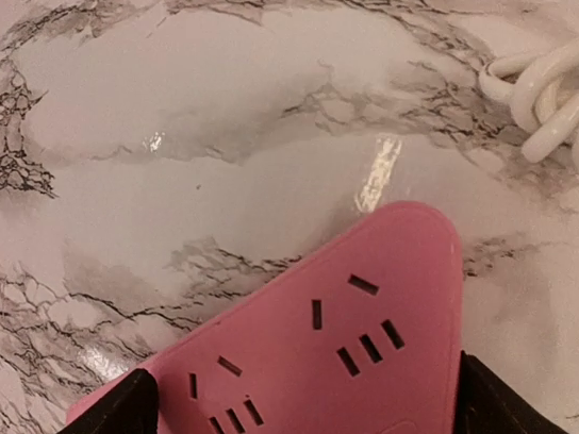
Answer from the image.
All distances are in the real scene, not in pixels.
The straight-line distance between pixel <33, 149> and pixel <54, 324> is 8.8 centimetres.
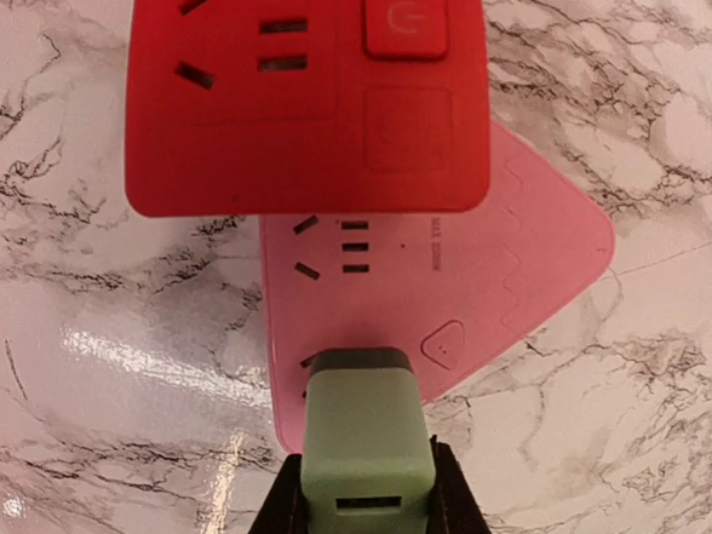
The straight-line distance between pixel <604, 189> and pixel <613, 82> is 5.5 centimetres.
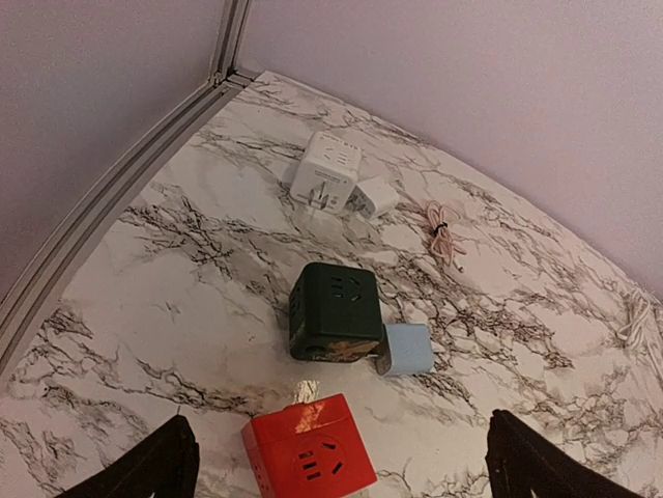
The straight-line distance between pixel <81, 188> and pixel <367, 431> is 37.0 centimetres.
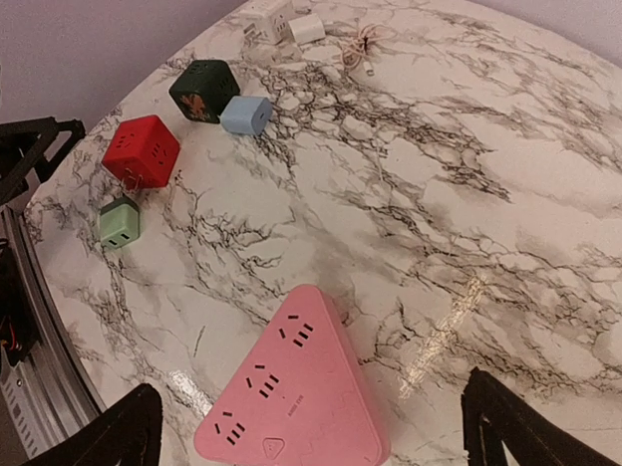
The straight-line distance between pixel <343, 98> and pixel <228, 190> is 16.1 centimetres.
